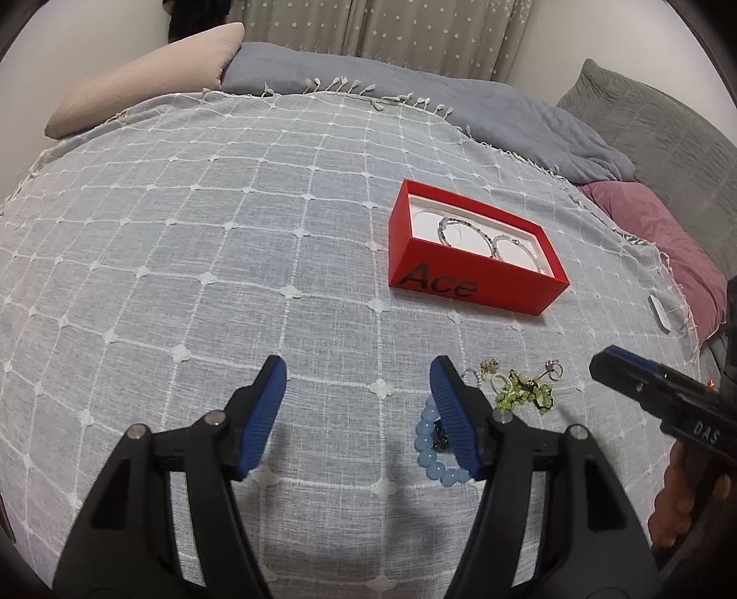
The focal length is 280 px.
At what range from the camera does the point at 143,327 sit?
0.174 metres

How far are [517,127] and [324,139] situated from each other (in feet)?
2.520

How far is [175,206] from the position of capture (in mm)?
263

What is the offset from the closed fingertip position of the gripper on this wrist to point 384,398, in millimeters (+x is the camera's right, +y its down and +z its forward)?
(19, 39, 54)

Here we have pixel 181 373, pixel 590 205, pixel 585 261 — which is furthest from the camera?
pixel 590 205

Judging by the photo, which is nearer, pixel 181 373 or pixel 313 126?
pixel 181 373

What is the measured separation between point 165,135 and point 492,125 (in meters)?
0.792

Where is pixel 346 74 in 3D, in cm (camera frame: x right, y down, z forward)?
(-2.5, -55.1, 57.1)

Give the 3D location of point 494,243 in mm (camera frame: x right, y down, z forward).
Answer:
(141, -48, 263)

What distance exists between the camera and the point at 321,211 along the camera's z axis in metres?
0.296

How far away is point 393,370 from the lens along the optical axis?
0.200m

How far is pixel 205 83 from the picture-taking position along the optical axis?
488 millimetres

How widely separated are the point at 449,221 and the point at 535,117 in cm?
110.5

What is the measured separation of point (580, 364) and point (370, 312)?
0.795 ft

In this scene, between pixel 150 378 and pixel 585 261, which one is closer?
pixel 150 378

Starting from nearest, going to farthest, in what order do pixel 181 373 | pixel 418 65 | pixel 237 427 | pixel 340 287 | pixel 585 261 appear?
pixel 237 427
pixel 181 373
pixel 340 287
pixel 585 261
pixel 418 65

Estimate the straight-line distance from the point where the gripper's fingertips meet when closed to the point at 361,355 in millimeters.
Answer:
73

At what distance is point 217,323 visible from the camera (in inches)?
7.59

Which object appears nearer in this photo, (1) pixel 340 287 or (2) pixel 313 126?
(1) pixel 340 287

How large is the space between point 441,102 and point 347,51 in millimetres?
1572

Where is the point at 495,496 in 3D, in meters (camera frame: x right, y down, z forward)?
(0.031, 0.046, 0.046)

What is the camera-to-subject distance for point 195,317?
0.192 meters

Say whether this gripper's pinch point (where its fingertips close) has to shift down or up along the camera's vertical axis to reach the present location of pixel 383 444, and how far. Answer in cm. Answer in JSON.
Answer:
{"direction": "down", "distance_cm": 6.4}

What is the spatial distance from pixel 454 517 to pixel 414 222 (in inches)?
9.43

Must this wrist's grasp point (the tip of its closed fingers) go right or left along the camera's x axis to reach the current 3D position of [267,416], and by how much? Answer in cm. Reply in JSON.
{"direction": "left", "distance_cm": 3.1}

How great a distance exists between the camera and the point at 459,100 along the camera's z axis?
2.609ft

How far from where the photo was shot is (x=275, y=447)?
149 mm
